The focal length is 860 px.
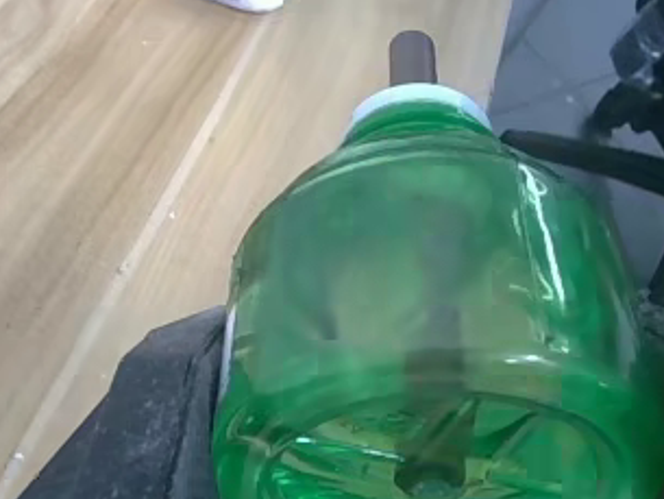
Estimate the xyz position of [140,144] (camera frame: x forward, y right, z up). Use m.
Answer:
(0.282, -0.062, 0.034)

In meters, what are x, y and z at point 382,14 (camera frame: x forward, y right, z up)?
(0.373, 0.021, 0.101)

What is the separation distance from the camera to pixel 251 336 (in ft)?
0.26

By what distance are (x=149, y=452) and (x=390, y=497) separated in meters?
0.03

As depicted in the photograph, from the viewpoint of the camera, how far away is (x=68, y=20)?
30.6 cm

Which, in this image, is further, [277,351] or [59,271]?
[59,271]

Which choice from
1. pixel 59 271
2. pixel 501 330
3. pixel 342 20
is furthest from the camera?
pixel 342 20

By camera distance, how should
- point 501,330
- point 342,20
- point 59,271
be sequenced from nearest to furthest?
point 501,330 < point 59,271 < point 342,20

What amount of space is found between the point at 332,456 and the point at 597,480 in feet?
0.08

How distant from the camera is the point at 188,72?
0.31m

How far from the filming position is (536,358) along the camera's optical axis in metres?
0.07

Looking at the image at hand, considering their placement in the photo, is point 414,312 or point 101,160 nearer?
point 414,312

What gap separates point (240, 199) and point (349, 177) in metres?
0.20

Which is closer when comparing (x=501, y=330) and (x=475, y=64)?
(x=501, y=330)

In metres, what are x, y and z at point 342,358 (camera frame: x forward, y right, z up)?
(0.071, 0.001, -0.009)

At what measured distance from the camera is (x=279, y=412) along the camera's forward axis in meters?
0.07

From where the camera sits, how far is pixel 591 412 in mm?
72

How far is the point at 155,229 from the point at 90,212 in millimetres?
20

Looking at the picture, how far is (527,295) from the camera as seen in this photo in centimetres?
7.2

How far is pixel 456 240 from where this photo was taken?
7.6cm

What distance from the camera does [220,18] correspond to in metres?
0.33

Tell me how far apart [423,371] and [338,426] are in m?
0.01

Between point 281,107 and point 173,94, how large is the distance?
0.128 ft
